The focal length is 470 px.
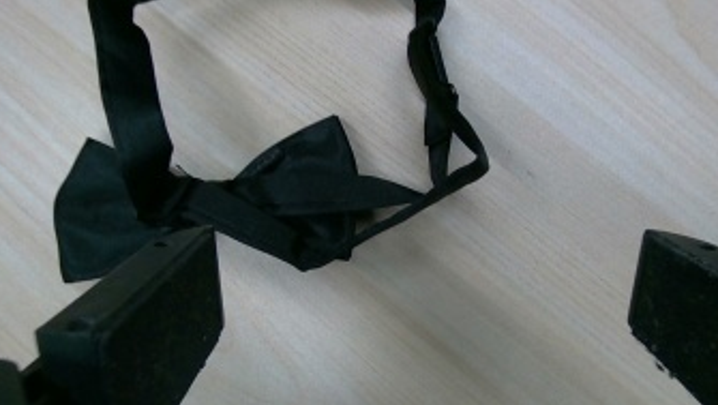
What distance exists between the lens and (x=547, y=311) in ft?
0.51

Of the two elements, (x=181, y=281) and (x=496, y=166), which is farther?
(x=496, y=166)

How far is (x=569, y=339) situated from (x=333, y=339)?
0.268ft

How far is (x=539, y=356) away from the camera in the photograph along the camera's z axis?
15.6cm

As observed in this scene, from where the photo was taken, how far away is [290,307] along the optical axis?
6.48 inches

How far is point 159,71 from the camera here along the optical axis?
0.17 m

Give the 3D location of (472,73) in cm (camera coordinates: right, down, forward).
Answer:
(4.0, -4.5, 16.4)

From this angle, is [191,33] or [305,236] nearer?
[305,236]

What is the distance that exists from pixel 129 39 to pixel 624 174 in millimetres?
168

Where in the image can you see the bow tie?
[286, 191]

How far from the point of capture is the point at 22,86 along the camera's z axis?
0.581 feet

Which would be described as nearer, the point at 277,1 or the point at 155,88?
the point at 155,88

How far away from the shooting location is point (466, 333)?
159mm

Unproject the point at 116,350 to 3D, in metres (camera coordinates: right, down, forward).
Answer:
(-0.032, 0.019, 0.062)

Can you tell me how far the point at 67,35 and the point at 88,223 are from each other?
7.1cm

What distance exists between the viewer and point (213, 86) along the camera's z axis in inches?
6.77

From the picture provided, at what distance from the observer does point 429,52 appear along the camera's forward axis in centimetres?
15.9

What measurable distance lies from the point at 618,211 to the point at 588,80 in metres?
0.05
